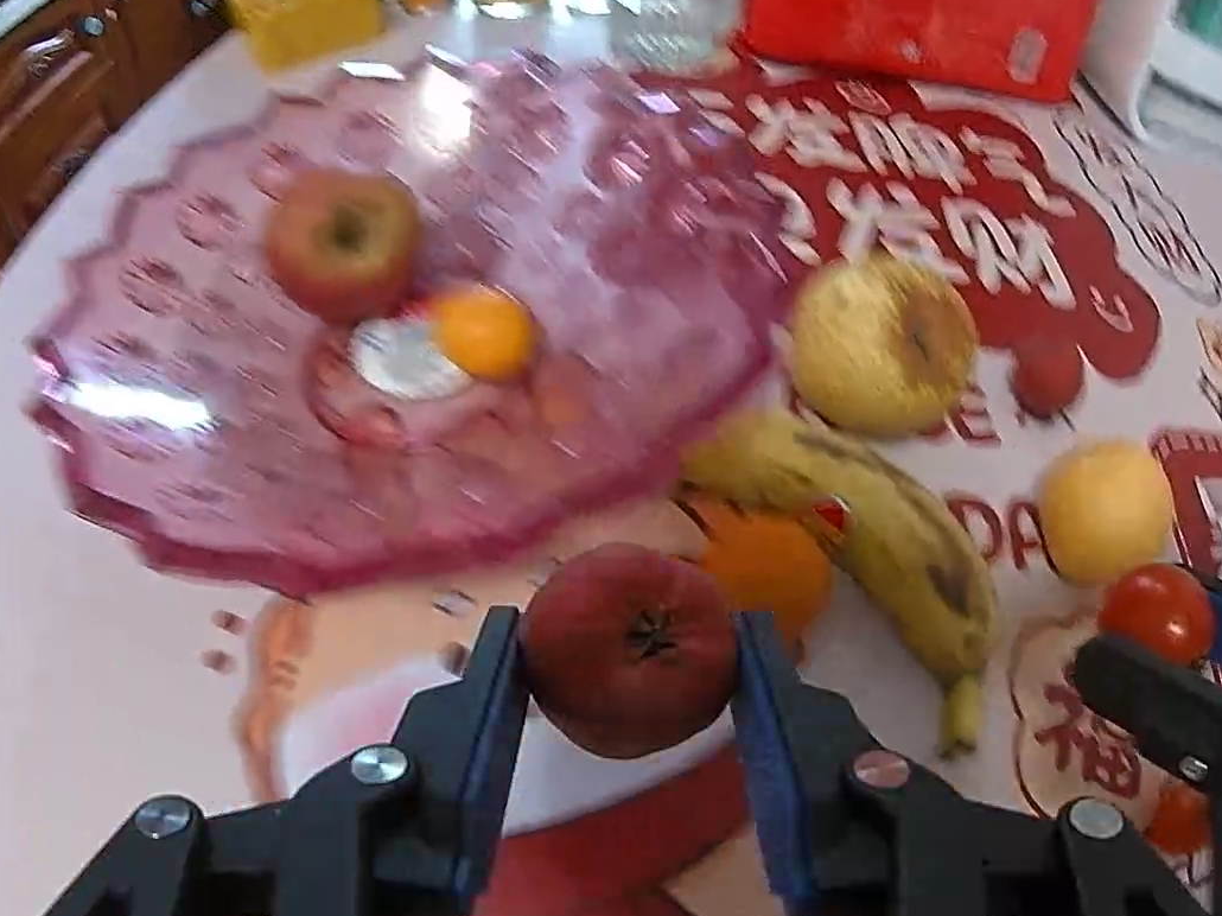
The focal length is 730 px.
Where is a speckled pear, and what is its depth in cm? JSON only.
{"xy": [884, 341], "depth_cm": 22.6}
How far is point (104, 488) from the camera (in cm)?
16.6
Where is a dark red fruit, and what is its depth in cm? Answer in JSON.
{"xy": [631, 667], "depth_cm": 10.0}
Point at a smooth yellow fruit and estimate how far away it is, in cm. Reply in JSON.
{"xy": [1106, 513], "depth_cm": 20.3}
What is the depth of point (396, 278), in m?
0.27
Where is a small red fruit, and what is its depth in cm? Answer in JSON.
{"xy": [1047, 374], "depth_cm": 25.9}
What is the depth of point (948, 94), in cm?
45.4
